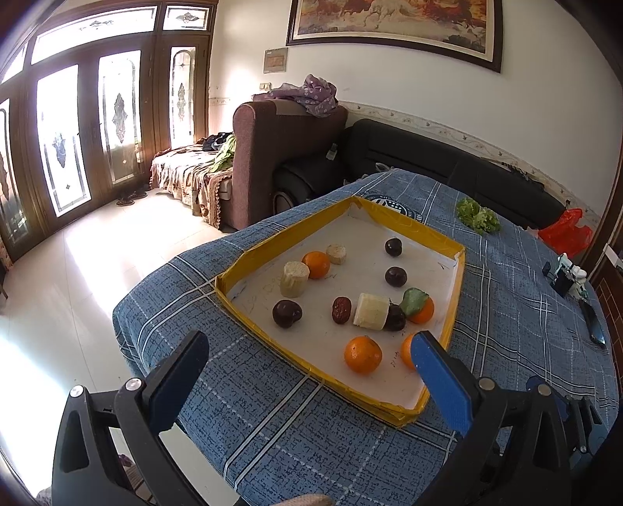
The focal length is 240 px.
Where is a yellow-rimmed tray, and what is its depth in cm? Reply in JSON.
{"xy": [394, 394], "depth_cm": 18.4}
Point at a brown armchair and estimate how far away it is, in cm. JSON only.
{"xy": [273, 132], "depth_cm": 121.8}
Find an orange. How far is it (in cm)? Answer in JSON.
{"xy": [362, 352], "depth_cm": 18.9}
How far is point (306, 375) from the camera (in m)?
0.194
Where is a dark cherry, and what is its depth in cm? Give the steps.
Pixel: (286, 311)
Edge pixels: (275, 321), (297, 303)
Apparent span = √((297 - 275)² + (321 - 303)²) = 28 px
Real span ≈ 2.8 cm
Distance = focal length × real span / apparent span = 240 × 2.8 / 28 = 24.0 cm
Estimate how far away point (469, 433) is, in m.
0.041
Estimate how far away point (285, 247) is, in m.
0.315
